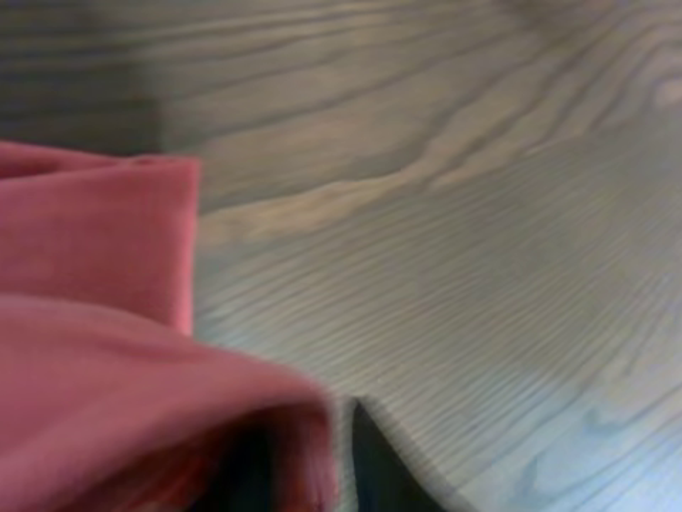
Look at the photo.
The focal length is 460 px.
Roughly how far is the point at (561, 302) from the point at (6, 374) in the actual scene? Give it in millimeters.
It's about 289 mm.
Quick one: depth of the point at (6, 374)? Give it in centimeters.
It's 11.1 cm away.
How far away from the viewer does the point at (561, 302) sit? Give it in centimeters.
The camera is 29.6 cm from the point at (561, 302).
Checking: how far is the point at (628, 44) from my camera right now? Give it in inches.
Close to 12.6 in.
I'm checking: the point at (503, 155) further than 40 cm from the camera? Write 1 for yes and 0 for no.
0
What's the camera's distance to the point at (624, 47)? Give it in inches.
12.5 in.
